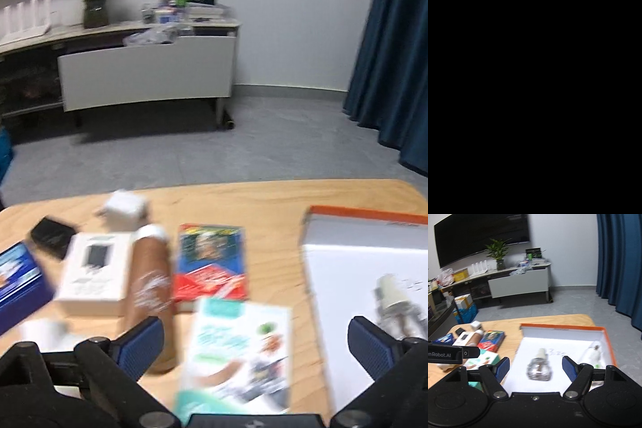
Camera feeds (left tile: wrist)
distance camera the surface at (409, 378)
No need to be exact.
~6 cm.
Distance of the brown tube at (151, 280) from camera < 19 cm?
No.
What's the distance from my viewpoint to the blue box at (1, 291)? No need to be exact.
~23 cm.
